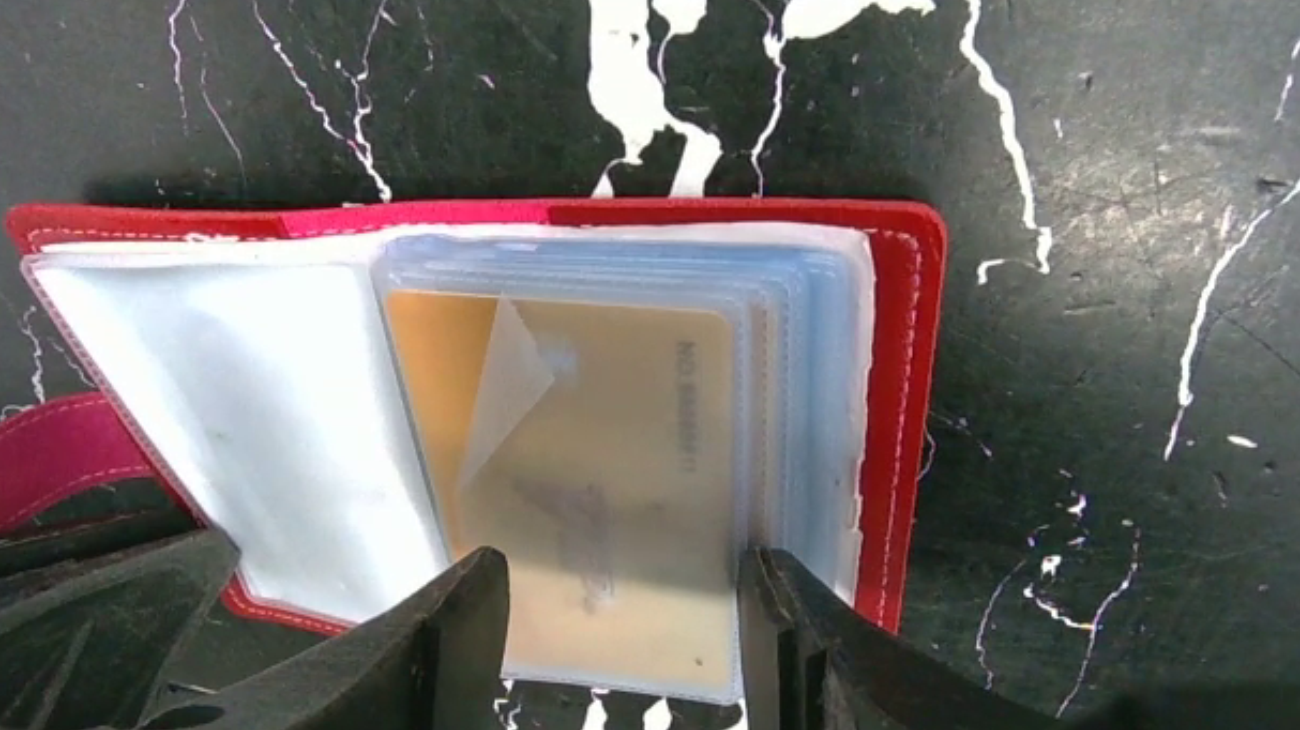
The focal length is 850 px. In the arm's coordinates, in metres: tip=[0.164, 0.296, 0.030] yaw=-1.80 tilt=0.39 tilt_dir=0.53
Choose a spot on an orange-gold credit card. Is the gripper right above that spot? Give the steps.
Orange-gold credit card: pixel (572, 422)
Going straight down, the gripper lands at: (627, 551)
Offset right in the image ≈ -0.008 m
Offset up in the image ≈ 0.027 m
Image right, in the arm's axes = (cos(yaw), sin(yaw)) = (cos(-1.80), sin(-1.80)) = (-0.227, -0.974)
Image up, in the arm's axes = (-sin(yaw), cos(yaw)) = (0.974, -0.227)
Move = offset right × image right + offset up × image up = -0.008 × (-0.227, -0.974) + 0.027 × (0.974, -0.227) = (0.028, 0.002) m
New position = tip + move = (0.164, 0.296) + (0.028, 0.002) = (0.192, 0.298) m
Length of the move = √(0.028² + 0.002²) = 0.028 m
Lined up (within 0.02 m)? 0.028 ≥ 0.02, so no
